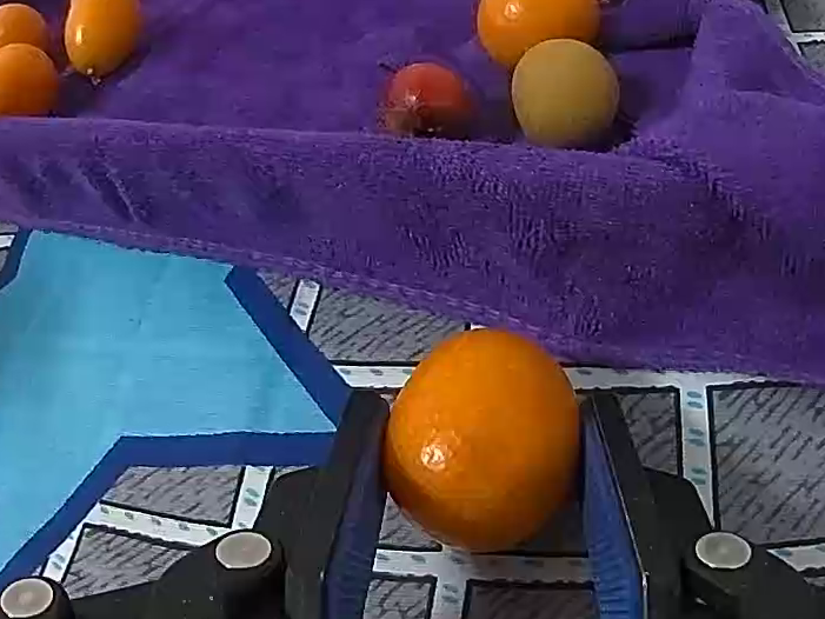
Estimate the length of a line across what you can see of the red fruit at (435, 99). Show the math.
True size ≈ 2.2 cm
Edges: (384, 97), (475, 101)
Apparent size = √((475 - 384)² + (101 - 97)²) = 91 px
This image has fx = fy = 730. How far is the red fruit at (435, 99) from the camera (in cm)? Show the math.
Depth = focal length · true size / apparent size = 730 · 2.2 / 91 = 17.6 cm
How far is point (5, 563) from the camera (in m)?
0.122
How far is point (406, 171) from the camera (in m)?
0.135
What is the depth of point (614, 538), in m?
0.085
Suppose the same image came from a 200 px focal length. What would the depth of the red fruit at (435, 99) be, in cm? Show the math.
Depth = focal length · true size / apparent size = 200 · 2.2 / 91 = 4.8 cm
